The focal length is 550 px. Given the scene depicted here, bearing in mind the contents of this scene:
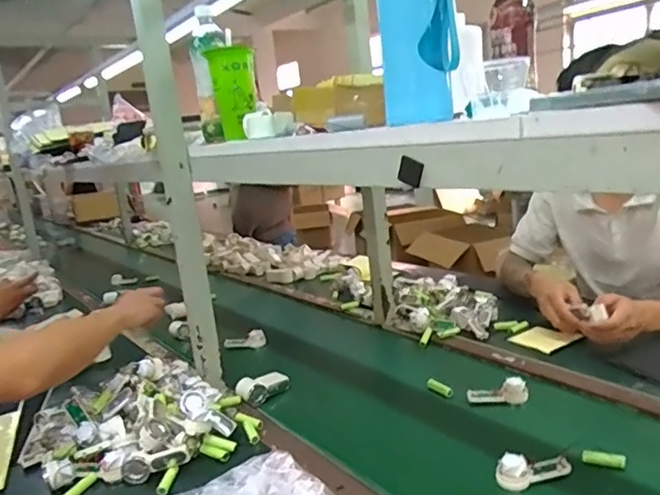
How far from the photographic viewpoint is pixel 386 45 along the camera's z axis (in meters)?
0.570

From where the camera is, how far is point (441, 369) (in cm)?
109.9

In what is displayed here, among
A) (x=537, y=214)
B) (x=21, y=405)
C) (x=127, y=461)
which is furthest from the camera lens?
(x=537, y=214)

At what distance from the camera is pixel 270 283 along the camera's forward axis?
72.21 inches

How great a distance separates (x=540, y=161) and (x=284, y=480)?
466 mm

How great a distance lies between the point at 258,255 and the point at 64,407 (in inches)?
48.16

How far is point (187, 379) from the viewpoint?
1019 millimetres

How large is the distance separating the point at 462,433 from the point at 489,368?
0.137 m

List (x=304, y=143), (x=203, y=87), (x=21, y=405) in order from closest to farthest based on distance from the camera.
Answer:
(x=304, y=143)
(x=203, y=87)
(x=21, y=405)

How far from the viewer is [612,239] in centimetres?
126.9

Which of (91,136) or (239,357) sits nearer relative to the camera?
(239,357)

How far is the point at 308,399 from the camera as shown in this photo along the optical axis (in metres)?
1.129

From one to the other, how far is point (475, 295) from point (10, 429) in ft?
3.351

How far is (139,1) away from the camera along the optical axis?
2.901 feet

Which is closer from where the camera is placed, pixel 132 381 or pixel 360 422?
pixel 132 381

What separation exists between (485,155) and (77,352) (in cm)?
66.9

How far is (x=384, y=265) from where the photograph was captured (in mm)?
1249

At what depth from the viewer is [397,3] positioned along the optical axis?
0.559 meters

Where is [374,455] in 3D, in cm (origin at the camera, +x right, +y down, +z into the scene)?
(8.8, 41.2, 108.1)

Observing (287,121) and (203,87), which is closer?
(287,121)

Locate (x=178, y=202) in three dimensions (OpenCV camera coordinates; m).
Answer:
(-0.276, -0.082, 0.993)

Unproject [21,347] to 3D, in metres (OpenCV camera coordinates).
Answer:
(-0.434, 0.141, 0.768)

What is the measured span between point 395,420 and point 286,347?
0.949 ft
